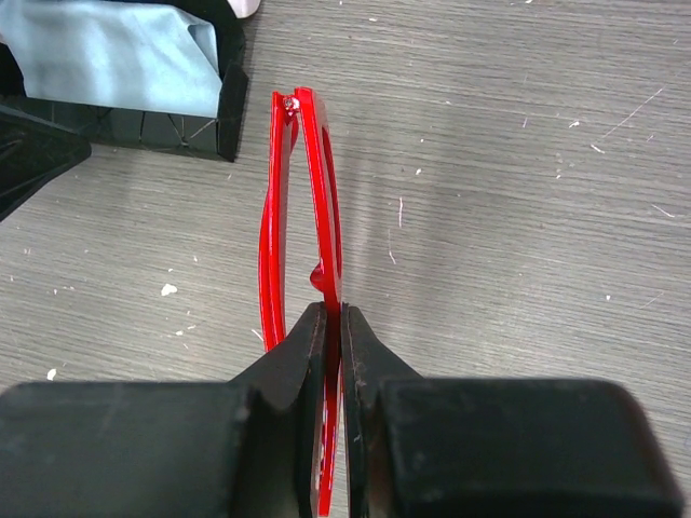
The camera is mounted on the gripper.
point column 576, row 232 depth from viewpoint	9.0 inches
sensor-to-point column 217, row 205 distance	10.3 inches
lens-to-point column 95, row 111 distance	9.3 inches
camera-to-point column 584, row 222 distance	9.0 inches
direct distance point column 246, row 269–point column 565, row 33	8.7 inches
